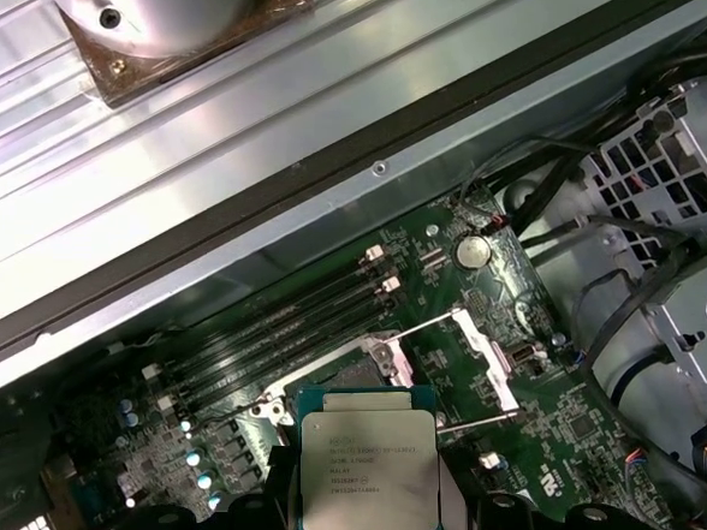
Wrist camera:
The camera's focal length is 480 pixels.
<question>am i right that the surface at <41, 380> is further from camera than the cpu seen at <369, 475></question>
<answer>yes</answer>
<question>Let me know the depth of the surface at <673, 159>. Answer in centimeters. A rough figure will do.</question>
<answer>24 centimeters</answer>
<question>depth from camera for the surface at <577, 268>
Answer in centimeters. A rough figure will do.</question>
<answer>31 centimeters</answer>
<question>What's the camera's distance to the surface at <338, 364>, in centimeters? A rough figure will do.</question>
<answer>29 centimeters</answer>
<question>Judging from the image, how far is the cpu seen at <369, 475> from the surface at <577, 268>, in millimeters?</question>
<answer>226 millimeters</answer>
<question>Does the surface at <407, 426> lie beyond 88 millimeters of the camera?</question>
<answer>yes</answer>
